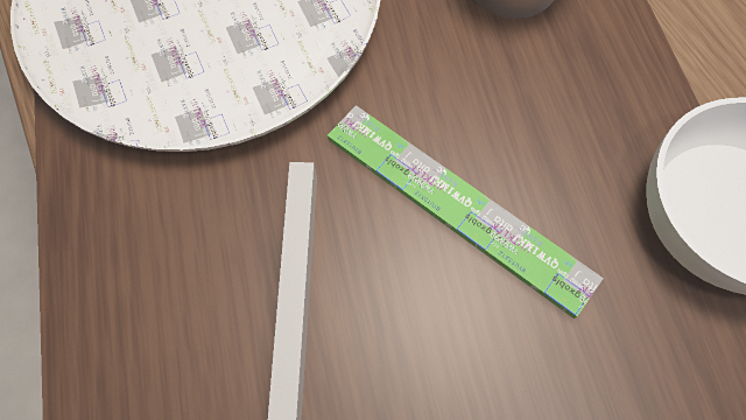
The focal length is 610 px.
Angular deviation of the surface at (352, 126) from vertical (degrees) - 90°
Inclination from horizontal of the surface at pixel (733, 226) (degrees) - 0°
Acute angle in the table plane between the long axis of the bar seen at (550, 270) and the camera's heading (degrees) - 50°
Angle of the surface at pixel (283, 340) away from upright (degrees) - 90°
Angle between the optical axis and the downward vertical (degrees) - 22°
